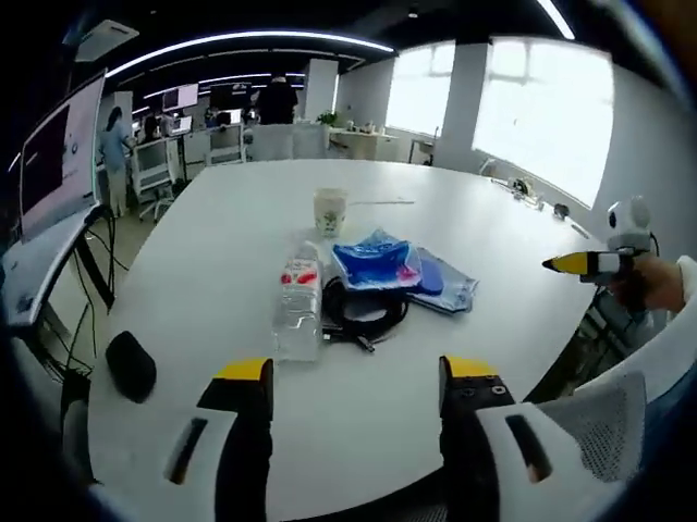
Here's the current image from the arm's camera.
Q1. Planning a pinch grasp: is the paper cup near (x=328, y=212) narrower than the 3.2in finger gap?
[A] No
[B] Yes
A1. B

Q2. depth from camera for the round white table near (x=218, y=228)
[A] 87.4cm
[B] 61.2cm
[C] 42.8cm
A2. C

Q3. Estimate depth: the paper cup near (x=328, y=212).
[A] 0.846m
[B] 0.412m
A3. B

